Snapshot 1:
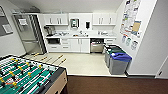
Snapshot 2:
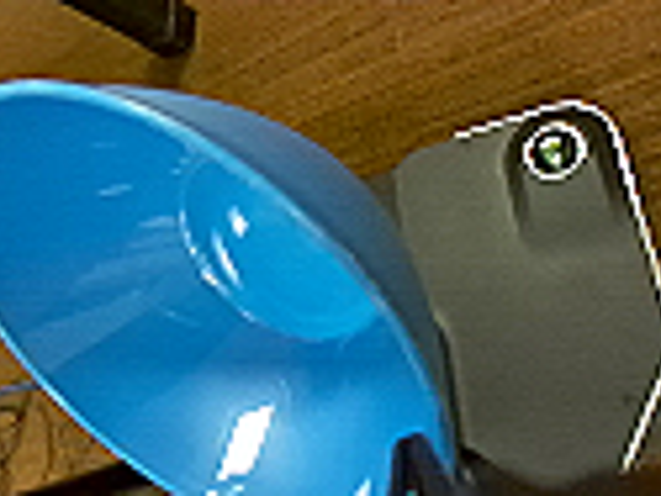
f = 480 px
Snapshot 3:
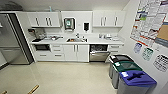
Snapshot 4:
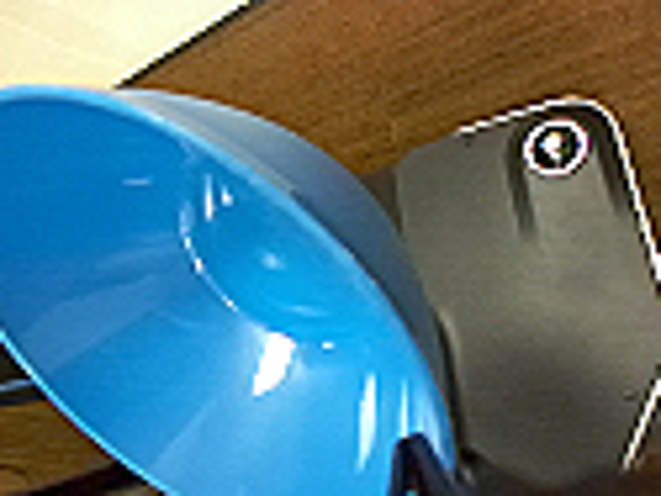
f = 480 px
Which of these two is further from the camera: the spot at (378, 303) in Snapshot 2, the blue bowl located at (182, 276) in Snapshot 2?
blue bowl located at (182, 276) in Snapshot 2
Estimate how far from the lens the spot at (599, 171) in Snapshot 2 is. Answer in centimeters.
42
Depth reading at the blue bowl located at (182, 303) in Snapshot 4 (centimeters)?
21
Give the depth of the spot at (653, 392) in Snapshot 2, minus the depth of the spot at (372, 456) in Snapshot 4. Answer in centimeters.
20
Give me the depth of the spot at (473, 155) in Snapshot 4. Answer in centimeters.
50
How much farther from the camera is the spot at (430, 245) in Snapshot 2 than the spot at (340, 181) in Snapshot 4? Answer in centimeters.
38
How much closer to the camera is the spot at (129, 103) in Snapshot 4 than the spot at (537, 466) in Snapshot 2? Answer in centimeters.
31
